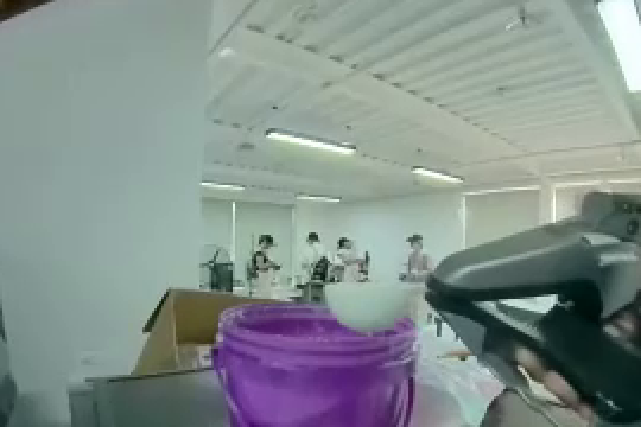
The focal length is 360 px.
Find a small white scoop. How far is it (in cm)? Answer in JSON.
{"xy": [362, 304], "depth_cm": 17.0}
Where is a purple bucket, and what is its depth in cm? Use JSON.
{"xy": [297, 375], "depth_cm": 22.1}
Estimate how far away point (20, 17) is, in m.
1.01
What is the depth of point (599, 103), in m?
2.36
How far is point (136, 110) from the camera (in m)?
1.37
